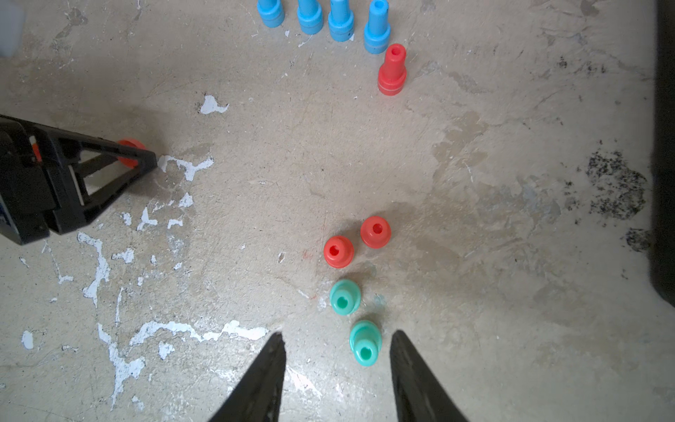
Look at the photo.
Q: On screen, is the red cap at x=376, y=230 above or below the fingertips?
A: above
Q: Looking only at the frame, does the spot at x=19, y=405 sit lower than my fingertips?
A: yes
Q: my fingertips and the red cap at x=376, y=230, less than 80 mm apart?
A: no
